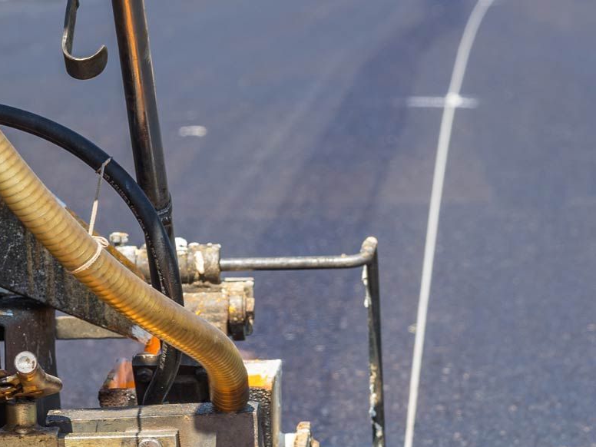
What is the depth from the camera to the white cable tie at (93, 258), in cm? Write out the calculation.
Edge pixels: (101, 237), (78, 277)
Physical size parallel to the image plane ≈ 9.5 cm
Size in pixels = √((101 - 78)² + (277 - 237)²) = 46 px
Focal length ≈ 2850 px
Distance from the camera = focal length × physical size / size in pixels = 2850 × 9.5 / 46 = 588.6 cm
